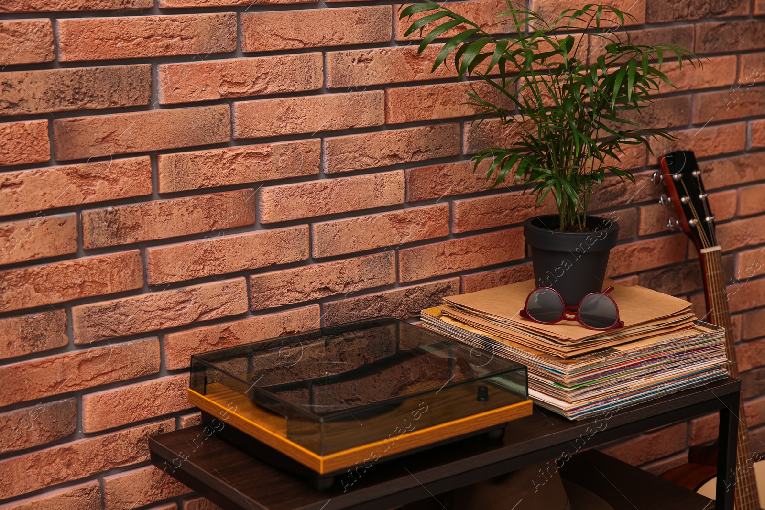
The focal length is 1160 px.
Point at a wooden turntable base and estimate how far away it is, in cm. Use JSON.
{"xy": [342, 459], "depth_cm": 134.3}
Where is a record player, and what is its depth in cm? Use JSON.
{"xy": [354, 396], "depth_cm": 142.6}
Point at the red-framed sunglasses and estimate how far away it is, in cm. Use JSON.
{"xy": [584, 313], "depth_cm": 160.2}
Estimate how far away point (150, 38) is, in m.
1.515
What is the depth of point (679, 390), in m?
1.630
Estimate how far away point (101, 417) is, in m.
1.564
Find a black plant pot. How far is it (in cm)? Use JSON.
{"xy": [570, 255], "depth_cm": 163.9}
